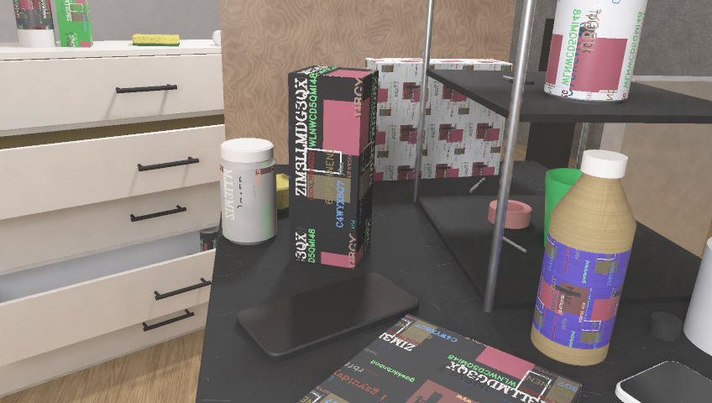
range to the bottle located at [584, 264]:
40.1cm.
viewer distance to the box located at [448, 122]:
83.9cm.
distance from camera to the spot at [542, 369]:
39.6cm.
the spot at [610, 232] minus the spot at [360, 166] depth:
-14.7cm.
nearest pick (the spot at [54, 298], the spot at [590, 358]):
The spot at [590, 358].
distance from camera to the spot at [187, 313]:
159.0cm.
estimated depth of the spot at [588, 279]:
40.3cm.
